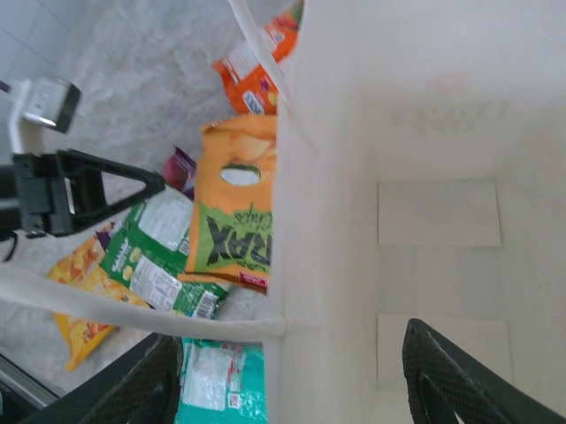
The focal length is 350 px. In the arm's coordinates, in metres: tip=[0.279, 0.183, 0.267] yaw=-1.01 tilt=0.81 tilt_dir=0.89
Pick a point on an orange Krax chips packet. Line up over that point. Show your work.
Orange Krax chips packet: pixel (233, 220)
Where the gripper would land: (381, 326)
Error right in the picture ≈ -0.124 m
Error up in the picture ≈ 0.098 m
Picture right, in the arm's axes = (cos(yaw), sin(yaw)) = (cos(-1.01), sin(-1.01)) = (0.532, -0.847)
Picture up, in the arm's axes = (-sin(yaw), cos(yaw)) = (0.847, 0.532)
Move = error right × picture right + error up × picture up = -0.124 × (0.532, -0.847) + 0.098 × (0.847, 0.532) = (0.017, 0.157) m
New position = tip + move = (0.279, 0.183) + (0.017, 0.157) = (0.296, 0.340) m
Length of the move = √(0.017² + 0.157²) = 0.158 m
Already lined up (within 0.02 m)? 0.158 ≥ 0.02, so no
